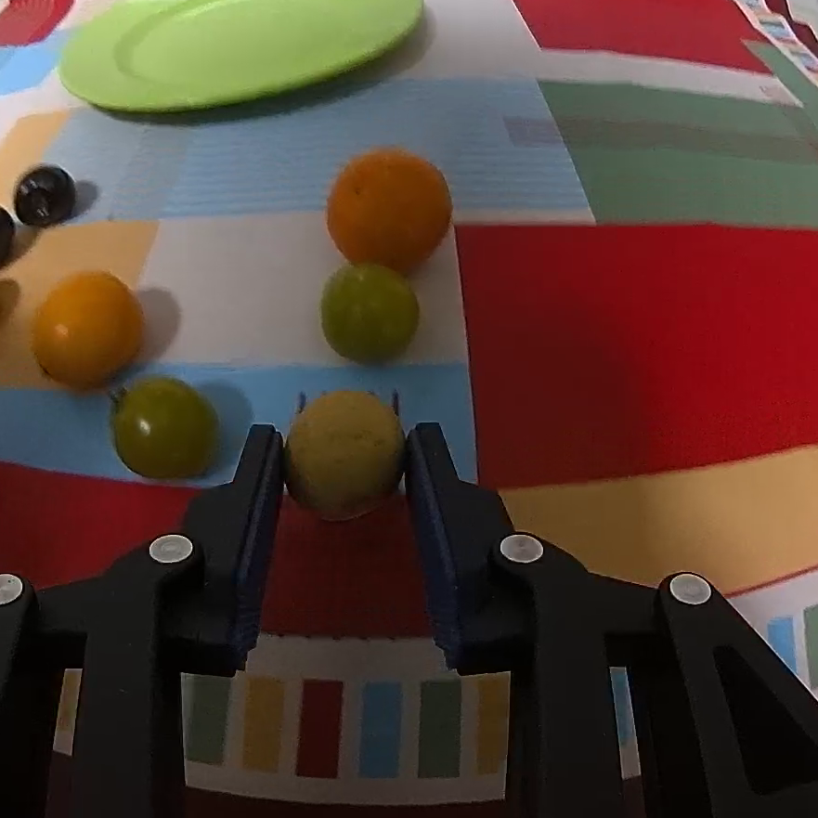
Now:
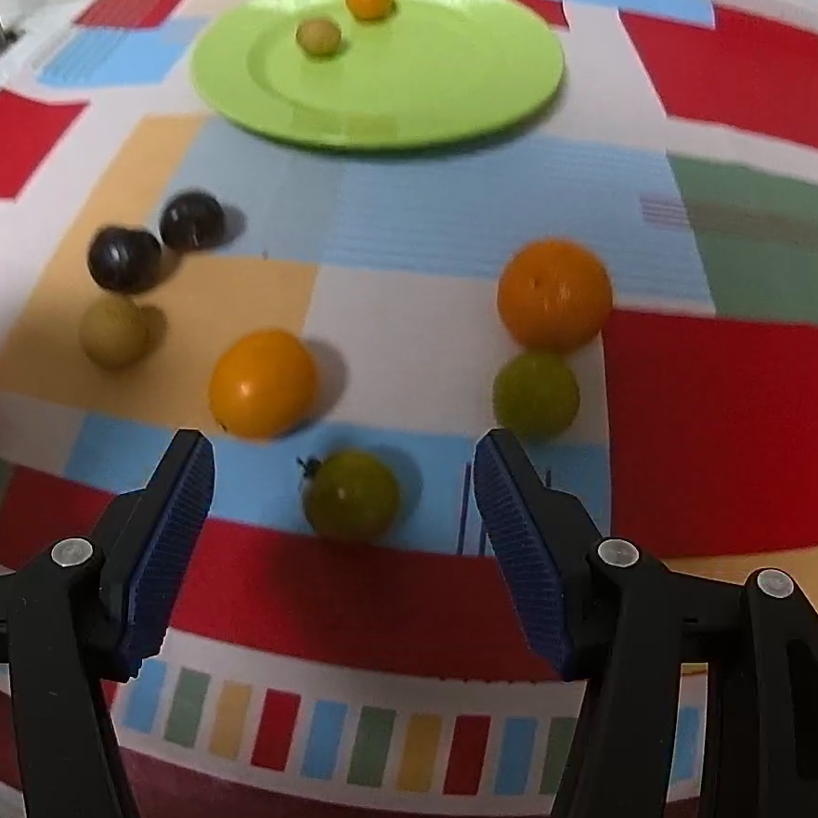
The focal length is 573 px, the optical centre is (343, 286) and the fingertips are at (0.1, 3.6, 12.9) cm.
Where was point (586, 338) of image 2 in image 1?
[425, 249]
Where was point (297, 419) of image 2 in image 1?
[120, 360]
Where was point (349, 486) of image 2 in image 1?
[152, 415]
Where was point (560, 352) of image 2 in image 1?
[397, 267]
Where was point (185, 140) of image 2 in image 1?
[54, 131]
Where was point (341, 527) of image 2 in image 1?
[150, 463]
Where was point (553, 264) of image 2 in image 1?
[379, 177]
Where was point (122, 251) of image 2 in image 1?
out of view
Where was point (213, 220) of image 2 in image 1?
[61, 192]
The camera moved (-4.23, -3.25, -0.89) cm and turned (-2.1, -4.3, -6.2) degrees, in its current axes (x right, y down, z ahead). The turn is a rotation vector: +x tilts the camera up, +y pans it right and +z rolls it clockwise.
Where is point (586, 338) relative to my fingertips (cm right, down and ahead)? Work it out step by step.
Match in image 1: (425, 249)
Lens distortion: too large to triangulate
Depth ≈ 17.8 cm
Right of the camera ≈ 8.1 cm
Down from the camera ≈ 1.7 cm
Offset = (right, down, depth) - fingertips = (8.1, 1.7, 17.8) - (0.1, 3.6, 12.9) = (8.0, -1.9, 4.9) cm
Would closing now pinch that exact spot? no
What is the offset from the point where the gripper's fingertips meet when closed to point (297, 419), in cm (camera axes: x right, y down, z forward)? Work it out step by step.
Match in image 1: (120, 360)
Lens distortion: too large to triangulate
Depth ≈ 17.3 cm
Right of the camera = (x - centre x) · depth / focal length = (297 - 343) · 17.3 / 573 = -1.4 cm
Down from the camera = (y - centre y) · depth / focal length = (419 - 286) · 17.3 / 573 = 4.0 cm
Offset = (right, down, depth) - fingertips = (-1.4, 4.0, 17.3) - (0.1, 3.6, 12.9) = (-1.5, 0.4, 4.4) cm
Would closing now pinch that exact spot? no
